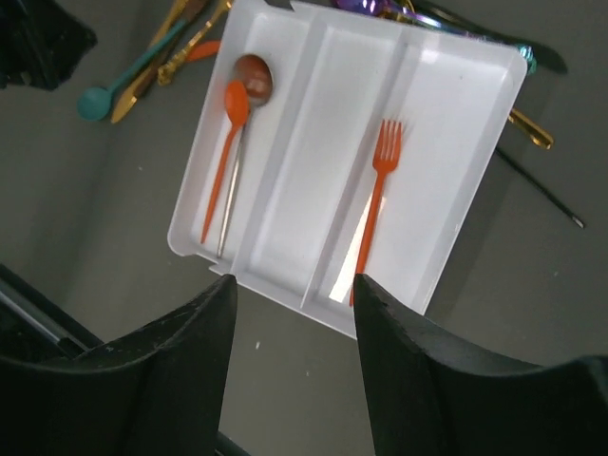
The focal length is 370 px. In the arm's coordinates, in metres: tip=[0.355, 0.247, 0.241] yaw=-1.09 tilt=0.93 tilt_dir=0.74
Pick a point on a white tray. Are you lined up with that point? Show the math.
White tray: pixel (349, 71)
Where the gripper would land if it went straight down: (370, 255)
Gap right in the picture ≈ -0.020 m
Gap up in the picture ≈ 0.174 m
Picture right, in the arm's axes = (cos(yaw), sin(yaw)) = (cos(-1.09), sin(-1.09)) = (0.462, -0.887)
Picture up, in the arm's axes = (-sin(yaw), cos(yaw)) = (0.887, 0.462)
Move = gap right × picture right + gap up × picture up = -0.020 × (0.462, -0.887) + 0.174 × (0.887, 0.462) = (0.145, 0.098) m
Goal = tip + move = (0.355, 0.247) + (0.145, 0.098) = (0.500, 0.345) m
Length of the move = √(0.145² + 0.098²) = 0.175 m
Lined up (within 0.02 m)? 0.175 ≥ 0.02, so no
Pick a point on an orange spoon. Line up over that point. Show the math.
Orange spoon: pixel (235, 95)
Where the gripper would land if it went straight down: (370, 255)
Gap right in the picture ≈ -0.130 m
Gap up in the picture ≈ 0.156 m
Picture right, in the arm's axes = (cos(yaw), sin(yaw)) = (cos(-1.09), sin(-1.09)) = (0.462, -0.887)
Picture up, in the arm's axes = (-sin(yaw), cos(yaw)) = (0.887, 0.462)
Move = gap right × picture right + gap up × picture up = -0.130 × (0.462, -0.887) + 0.156 × (0.887, 0.462) = (0.078, 0.187) m
Goal = tip + move = (0.355, 0.247) + (0.078, 0.187) = (0.433, 0.434) m
Length of the move = √(0.078² + 0.187²) = 0.203 m
Lined up to begin with (within 0.02 m)? 0.203 ≥ 0.02, so no
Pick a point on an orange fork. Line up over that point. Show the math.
Orange fork: pixel (387, 154)
Where the gripper would land if it went straight down: (370, 255)
Gap right in the picture ≈ 0.016 m
Gap up in the picture ≈ 0.093 m
Picture right, in the arm's axes = (cos(yaw), sin(yaw)) = (cos(-1.09), sin(-1.09)) = (0.462, -0.887)
Picture up, in the arm's axes = (-sin(yaw), cos(yaw)) = (0.887, 0.462)
Move = gap right × picture right + gap up × picture up = 0.016 × (0.462, -0.887) + 0.093 × (0.887, 0.462) = (0.090, 0.029) m
Goal = tip + move = (0.355, 0.247) + (0.090, 0.029) = (0.445, 0.276) m
Length of the move = √(0.090² + 0.029²) = 0.095 m
Lined up to begin with (within 0.02 m)? 0.095 ≥ 0.02, so no
